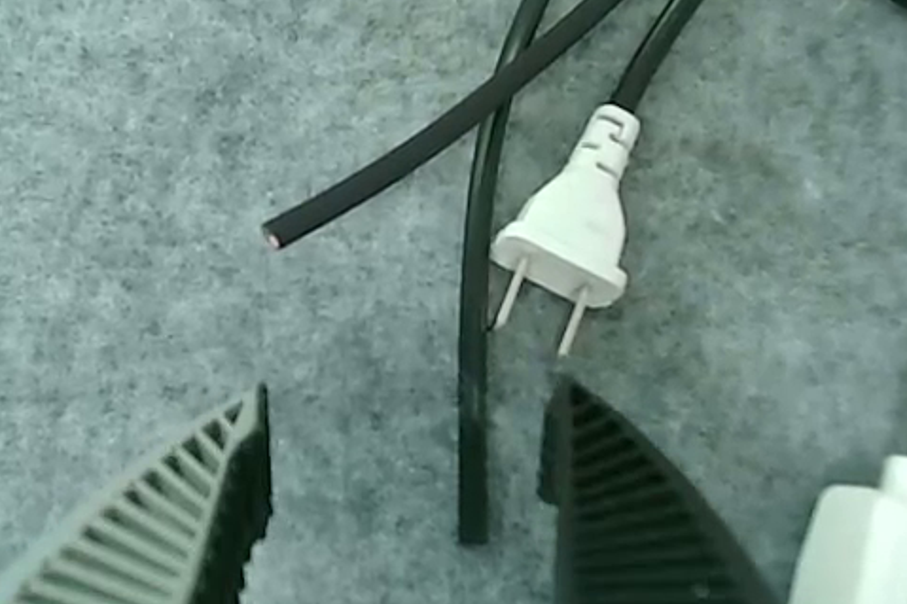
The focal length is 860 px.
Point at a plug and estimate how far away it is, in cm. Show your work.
Position in the image: (565, 239)
Edge pixels: (534, 197), (617, 263)
Span in the image = √((617 − 534)² + (263 − 197)²) = 106 px
Actual span ≈ 1.7 cm
Distance = focal length × actual span ÷ span in the image = 860 × 1.7 ÷ 106 = 13.8 cm
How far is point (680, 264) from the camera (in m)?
0.15
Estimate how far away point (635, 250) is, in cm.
14.7
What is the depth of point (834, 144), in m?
0.15
